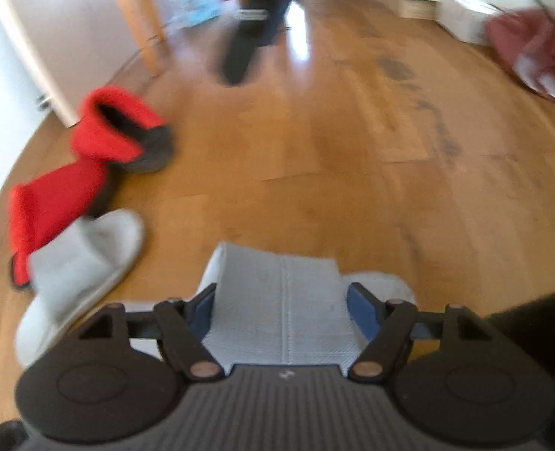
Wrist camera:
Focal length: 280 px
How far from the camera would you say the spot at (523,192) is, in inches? 9.8in
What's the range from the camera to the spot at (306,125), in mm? 357mm
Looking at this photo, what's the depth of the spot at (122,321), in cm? 7.7cm
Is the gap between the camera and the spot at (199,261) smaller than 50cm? yes
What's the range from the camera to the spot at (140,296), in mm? 260mm
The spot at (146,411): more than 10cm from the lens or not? no
